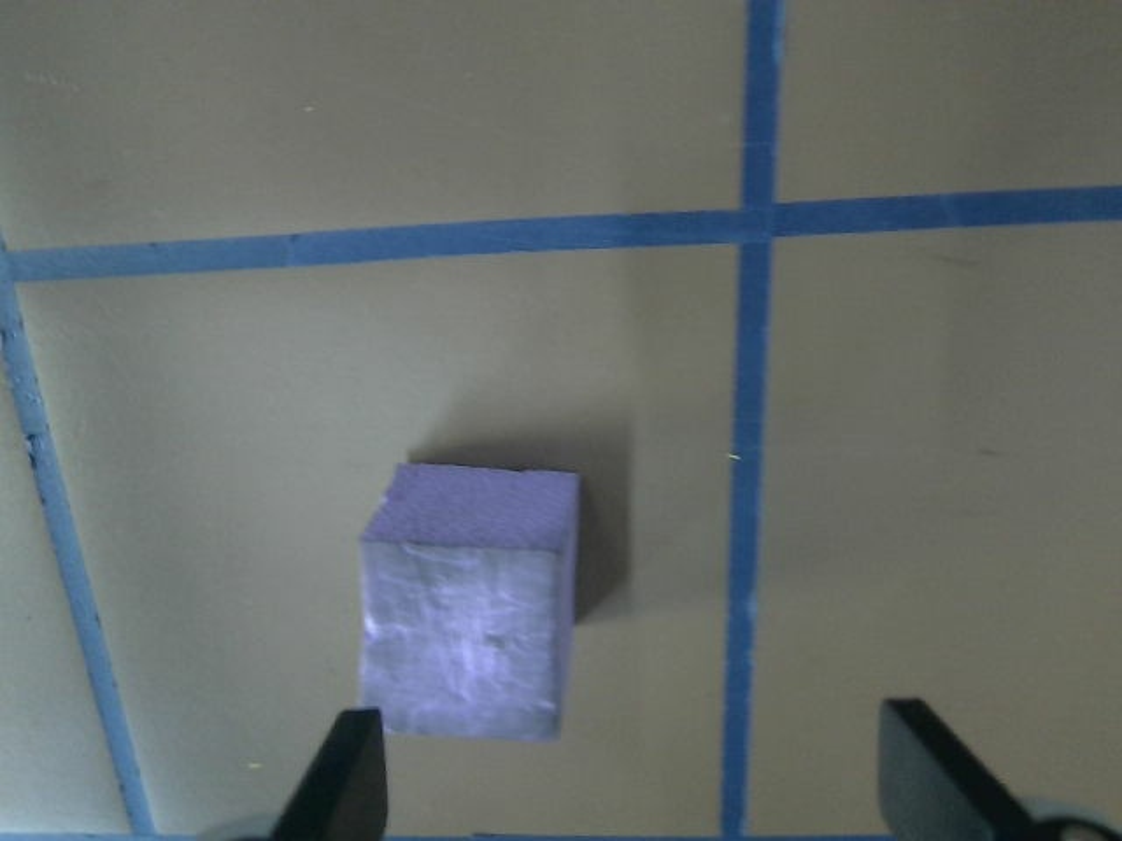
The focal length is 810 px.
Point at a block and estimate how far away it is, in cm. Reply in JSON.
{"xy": [470, 605], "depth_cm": 22.4}
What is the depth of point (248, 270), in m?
0.25
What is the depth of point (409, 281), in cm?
25.2
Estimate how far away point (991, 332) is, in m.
0.25
